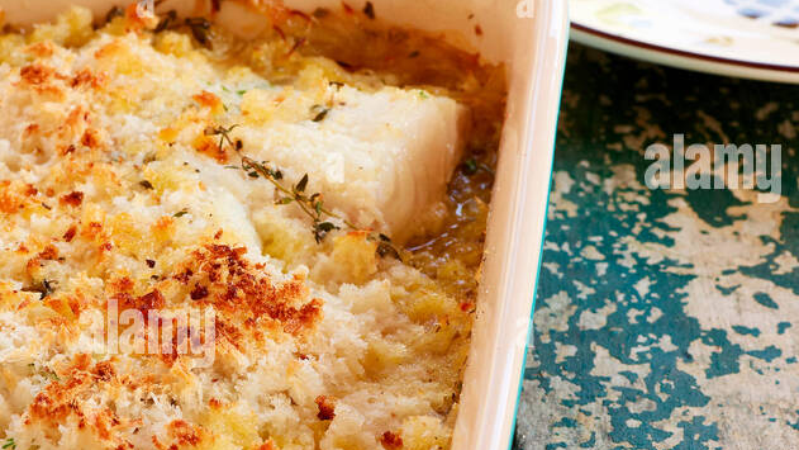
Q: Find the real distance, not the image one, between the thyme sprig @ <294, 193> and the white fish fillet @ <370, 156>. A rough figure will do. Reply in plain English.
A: I get 2 centimeters.
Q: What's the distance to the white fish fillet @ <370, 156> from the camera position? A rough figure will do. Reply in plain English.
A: It's roughly 57 centimeters from the lens.
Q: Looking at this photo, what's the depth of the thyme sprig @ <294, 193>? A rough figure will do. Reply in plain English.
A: The depth is 57 centimeters.
